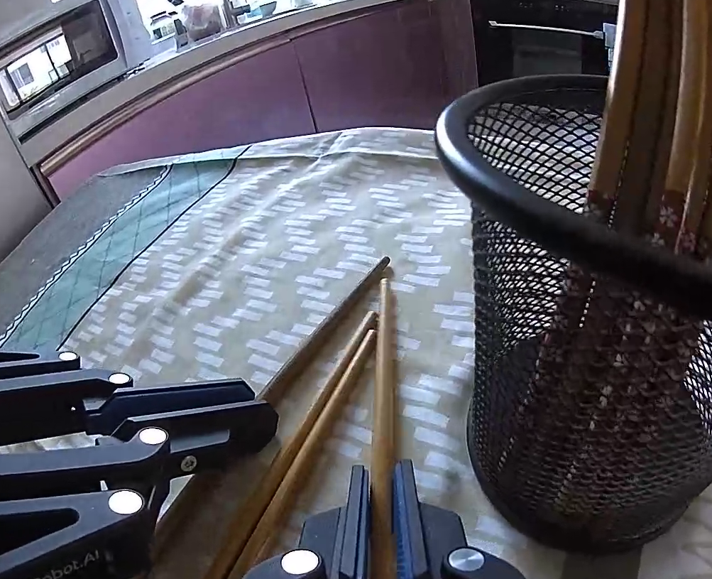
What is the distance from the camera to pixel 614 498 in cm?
7.3

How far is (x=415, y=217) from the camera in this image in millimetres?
223

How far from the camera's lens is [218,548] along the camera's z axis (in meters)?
0.110

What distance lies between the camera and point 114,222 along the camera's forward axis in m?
0.323

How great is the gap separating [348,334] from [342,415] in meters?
0.037

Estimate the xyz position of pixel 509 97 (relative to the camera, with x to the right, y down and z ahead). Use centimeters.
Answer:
(3.1, -4.2, 8.3)

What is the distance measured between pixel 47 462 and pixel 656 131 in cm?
15.6

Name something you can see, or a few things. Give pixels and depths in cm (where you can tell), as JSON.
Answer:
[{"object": "black mesh holder", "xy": [622, 391]}, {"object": "pale chopstick", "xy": [382, 377], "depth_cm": 14.2}]

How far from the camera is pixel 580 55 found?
5.767 ft

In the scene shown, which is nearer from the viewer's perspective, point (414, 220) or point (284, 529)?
point (284, 529)

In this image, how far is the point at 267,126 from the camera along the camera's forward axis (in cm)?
101.4

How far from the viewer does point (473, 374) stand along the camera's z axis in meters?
0.144

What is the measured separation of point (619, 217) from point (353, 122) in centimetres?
138.6

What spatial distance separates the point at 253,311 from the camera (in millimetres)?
194

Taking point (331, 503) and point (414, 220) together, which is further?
point (414, 220)

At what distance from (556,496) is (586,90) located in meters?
0.098

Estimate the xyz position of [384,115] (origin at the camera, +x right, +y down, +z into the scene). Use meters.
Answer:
(0.098, -0.656, 1.541)

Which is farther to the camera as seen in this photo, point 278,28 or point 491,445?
point 278,28
